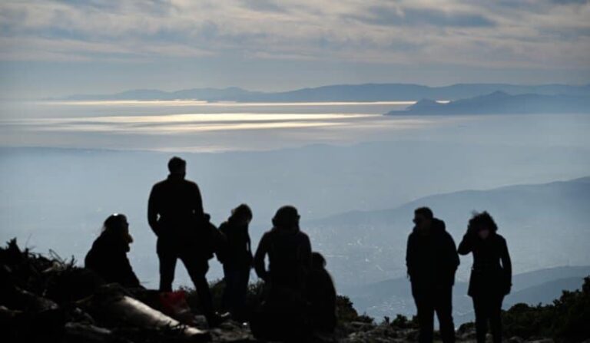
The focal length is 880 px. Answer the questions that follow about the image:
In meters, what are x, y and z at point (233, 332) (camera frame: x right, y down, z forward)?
(-0.87, 2.26, 12.38)

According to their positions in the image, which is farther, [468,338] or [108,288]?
[468,338]

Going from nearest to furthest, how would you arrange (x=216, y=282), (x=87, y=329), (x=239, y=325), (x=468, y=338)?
(x=87, y=329)
(x=239, y=325)
(x=468, y=338)
(x=216, y=282)

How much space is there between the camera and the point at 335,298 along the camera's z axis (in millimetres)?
12461

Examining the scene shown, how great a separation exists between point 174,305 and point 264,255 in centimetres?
158

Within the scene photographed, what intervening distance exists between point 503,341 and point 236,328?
17.4ft

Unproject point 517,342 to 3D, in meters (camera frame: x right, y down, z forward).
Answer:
(3.90, 3.00, 15.45)

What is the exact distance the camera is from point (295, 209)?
11250 mm

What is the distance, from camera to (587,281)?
17938 mm

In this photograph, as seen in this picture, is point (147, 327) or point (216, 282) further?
point (216, 282)

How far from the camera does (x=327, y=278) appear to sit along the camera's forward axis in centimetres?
1221

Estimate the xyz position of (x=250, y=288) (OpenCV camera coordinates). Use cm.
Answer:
(-97, 253, 1909)

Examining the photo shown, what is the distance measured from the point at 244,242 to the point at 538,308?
7614 mm

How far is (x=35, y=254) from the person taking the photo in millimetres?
13125

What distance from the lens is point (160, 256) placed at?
41.3 ft

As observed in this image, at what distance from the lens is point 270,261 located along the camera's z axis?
37.0 feet

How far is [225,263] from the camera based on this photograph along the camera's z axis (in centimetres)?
1388

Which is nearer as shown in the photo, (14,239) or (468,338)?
(14,239)

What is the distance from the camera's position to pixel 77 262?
42.5ft

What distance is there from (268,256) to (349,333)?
161 inches

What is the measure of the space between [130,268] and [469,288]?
4.98m

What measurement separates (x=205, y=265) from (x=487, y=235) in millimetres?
4020

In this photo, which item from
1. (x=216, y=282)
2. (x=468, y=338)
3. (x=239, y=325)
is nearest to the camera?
(x=239, y=325)
